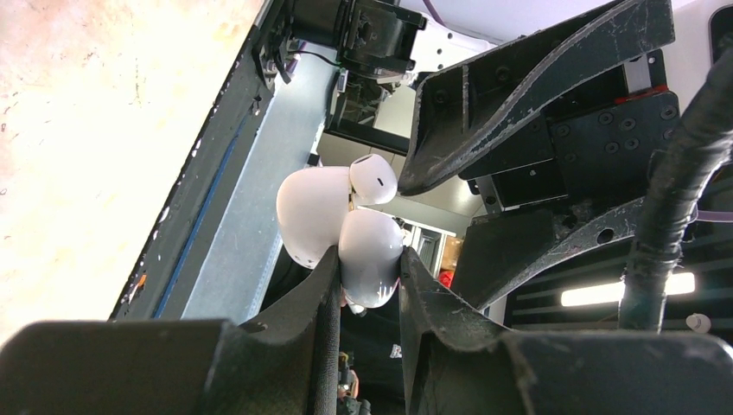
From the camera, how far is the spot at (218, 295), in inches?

approximately 19.7 inches

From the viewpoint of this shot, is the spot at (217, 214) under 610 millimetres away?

yes

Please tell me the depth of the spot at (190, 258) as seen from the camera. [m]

approximately 0.372 metres

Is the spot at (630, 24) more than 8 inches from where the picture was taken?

no

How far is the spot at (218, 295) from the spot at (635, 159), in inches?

approximately 19.2 inches

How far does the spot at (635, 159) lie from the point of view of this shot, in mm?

approximately 174 millimetres

